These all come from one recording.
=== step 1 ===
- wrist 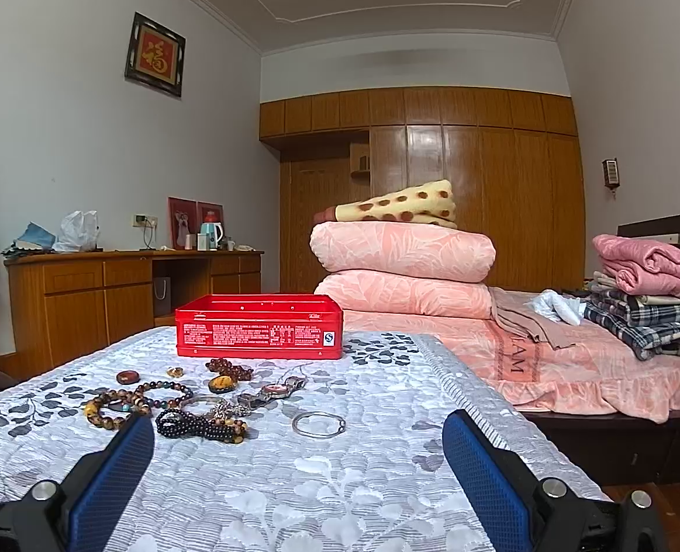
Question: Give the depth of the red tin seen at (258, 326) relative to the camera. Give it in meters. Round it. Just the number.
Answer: 0.5

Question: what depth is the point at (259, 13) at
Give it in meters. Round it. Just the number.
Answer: 3.2

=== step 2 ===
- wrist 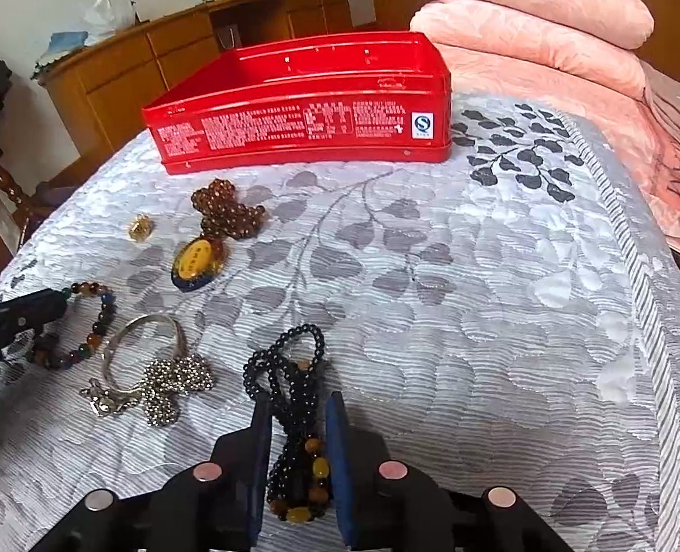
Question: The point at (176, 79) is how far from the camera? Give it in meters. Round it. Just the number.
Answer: 1.4

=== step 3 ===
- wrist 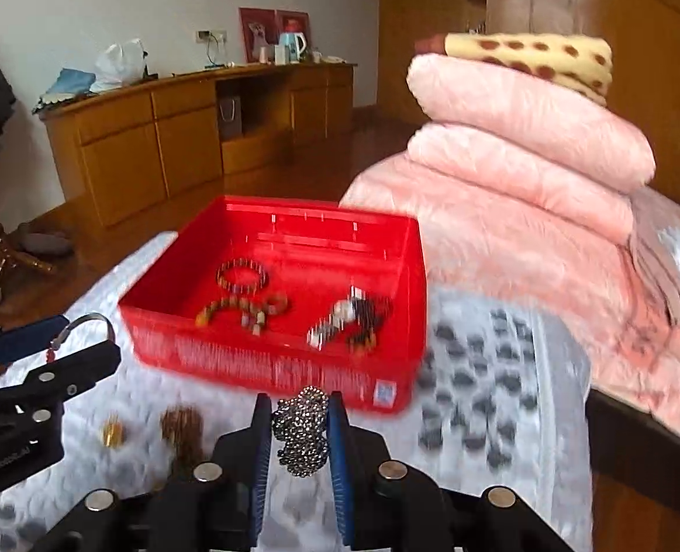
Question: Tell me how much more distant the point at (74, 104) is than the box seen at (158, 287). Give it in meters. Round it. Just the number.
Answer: 0.7

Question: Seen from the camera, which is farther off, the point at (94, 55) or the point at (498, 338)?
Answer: point at (94, 55)

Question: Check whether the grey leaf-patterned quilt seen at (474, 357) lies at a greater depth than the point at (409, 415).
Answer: yes

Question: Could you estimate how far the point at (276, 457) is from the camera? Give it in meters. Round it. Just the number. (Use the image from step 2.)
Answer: 0.1

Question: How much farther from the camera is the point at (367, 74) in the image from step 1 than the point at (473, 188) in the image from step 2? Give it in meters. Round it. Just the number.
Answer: 3.5

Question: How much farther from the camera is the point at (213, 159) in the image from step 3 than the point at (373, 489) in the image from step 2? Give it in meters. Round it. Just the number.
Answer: 1.7

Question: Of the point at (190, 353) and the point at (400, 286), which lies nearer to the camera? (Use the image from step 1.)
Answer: point at (190, 353)

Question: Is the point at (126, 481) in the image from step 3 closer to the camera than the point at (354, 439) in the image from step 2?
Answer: no

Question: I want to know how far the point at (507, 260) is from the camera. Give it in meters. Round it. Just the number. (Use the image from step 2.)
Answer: 0.2

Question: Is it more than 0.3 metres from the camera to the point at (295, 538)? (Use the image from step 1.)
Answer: no

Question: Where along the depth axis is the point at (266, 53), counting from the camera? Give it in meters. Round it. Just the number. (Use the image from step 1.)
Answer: 4.0

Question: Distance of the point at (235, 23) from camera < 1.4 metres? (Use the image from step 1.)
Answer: no

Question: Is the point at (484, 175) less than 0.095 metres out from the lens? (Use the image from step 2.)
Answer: no

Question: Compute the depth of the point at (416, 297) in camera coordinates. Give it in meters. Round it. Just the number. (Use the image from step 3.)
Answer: 0.3

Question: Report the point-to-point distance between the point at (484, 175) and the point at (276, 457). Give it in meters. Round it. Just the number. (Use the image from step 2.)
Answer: 0.2

